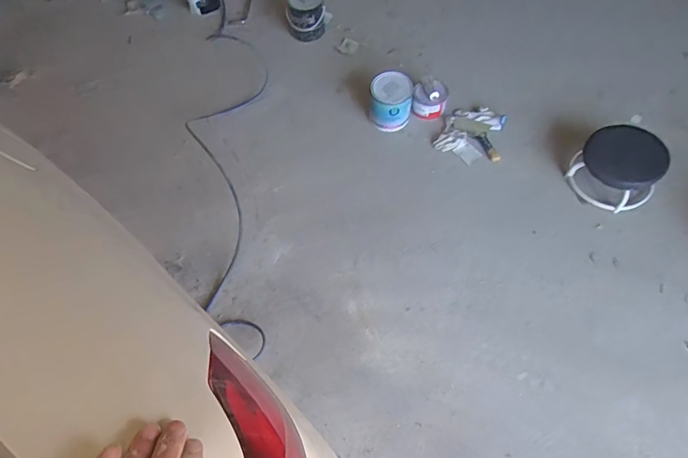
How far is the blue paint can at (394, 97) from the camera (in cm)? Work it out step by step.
Edge pixels: (391, 70), (391, 132)
Actual size ≈ 23.8 cm
Size in pixels = 132 - 70 = 62 px
Focal length ≈ 440 px
Distance = focal length * actual size / size in pixels = 440 * 23.8 / 62 = 168.9 cm
